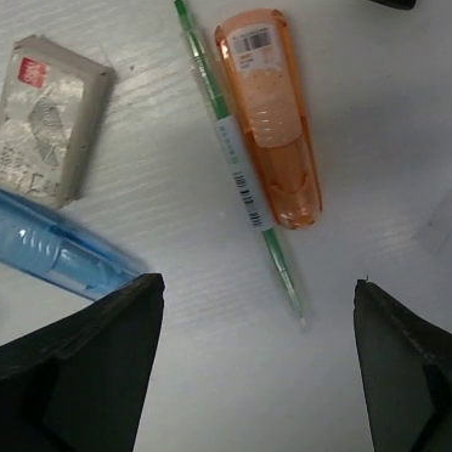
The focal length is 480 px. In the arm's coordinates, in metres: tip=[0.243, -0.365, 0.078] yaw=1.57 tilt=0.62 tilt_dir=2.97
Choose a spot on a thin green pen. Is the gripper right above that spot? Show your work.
Thin green pen: pixel (227, 128)
Where the gripper would land: (244, 237)
Offset right in the picture ~ -0.006 m
Offset up in the picture ~ 0.047 m
Picture right, in the arm's axes = (cos(yaw), sin(yaw)) = (cos(1.57), sin(1.57)) = (0.001, 1.000)
Picture up, in the arm's axes = (-sin(yaw), cos(yaw)) = (-1.000, 0.001)
Move = offset right * picture right + offset up * picture up = -0.006 * (0.001, 1.000) + 0.047 * (-1.000, 0.001) = (-0.047, -0.006) m
Target = tip + move = (0.243, -0.365) + (-0.047, -0.006) = (0.196, -0.371) m
Length of the move = sqrt((-0.047)**2 + (-0.006)**2) = 0.047 m
Lined up (within 0.02 m)? 0.047 >= 0.02, so no
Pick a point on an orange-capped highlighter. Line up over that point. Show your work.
Orange-capped highlighter: pixel (254, 41)
Where the gripper would land: (244, 237)
Offset right in the picture ~ 0.003 m
Offset up in the picture ~ 0.077 m
Picture right, in the arm's axes = (cos(yaw), sin(yaw)) = (cos(1.57), sin(1.57)) = (0.001, 1.000)
Picture up, in the arm's axes = (-sin(yaw), cos(yaw)) = (-1.000, 0.001)
Move = offset right * picture right + offset up * picture up = 0.003 * (0.001, 1.000) + 0.077 * (-1.000, 0.001) = (-0.077, 0.003) m
Target = tip + move = (0.243, -0.365) + (-0.077, 0.003) = (0.166, -0.362) m
Length of the move = sqrt((-0.077)**2 + 0.003**2) = 0.077 m
Lined up before moving (within 0.02 m)? 0.077 >= 0.02, so no
